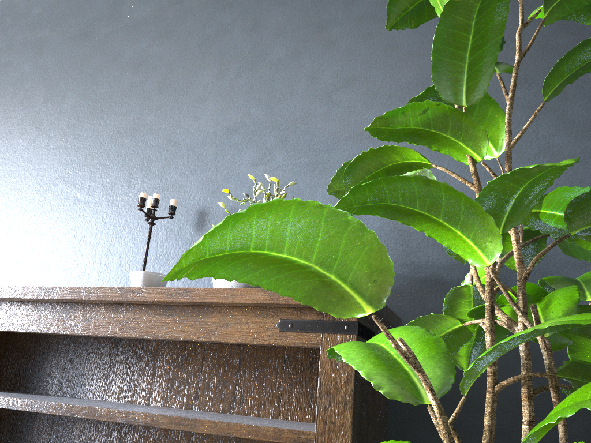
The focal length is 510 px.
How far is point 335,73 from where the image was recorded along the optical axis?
6.48ft

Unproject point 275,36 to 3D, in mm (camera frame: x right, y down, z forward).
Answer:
(-83, -808, 2140)

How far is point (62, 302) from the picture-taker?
5.06 ft

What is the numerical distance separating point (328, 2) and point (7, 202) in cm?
172

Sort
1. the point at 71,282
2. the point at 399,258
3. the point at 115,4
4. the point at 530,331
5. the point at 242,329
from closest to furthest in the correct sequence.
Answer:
the point at 530,331, the point at 242,329, the point at 399,258, the point at 71,282, the point at 115,4

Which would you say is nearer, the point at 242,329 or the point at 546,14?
the point at 546,14

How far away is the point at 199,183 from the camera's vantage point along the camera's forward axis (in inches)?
80.3

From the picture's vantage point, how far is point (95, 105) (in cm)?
240

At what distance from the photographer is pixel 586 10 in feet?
3.72

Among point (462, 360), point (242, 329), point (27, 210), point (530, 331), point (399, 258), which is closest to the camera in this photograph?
point (530, 331)

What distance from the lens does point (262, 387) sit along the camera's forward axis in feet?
5.37

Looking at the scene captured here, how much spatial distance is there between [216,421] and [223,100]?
4.36ft

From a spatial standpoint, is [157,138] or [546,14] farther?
[157,138]

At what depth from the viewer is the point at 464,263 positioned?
1139 millimetres

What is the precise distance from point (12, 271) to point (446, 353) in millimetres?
2137

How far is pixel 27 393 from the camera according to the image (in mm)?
1912

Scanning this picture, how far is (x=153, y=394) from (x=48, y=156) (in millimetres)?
1298

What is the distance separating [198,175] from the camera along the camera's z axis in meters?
2.05

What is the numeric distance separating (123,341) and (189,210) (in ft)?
1.80

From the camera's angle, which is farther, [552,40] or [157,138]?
[157,138]

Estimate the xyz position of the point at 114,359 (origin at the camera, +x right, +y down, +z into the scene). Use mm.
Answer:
(-660, 474, 1866)

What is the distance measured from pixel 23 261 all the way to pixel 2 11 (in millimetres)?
1610

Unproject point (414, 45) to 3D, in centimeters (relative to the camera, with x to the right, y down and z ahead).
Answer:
(44, -68, 189)
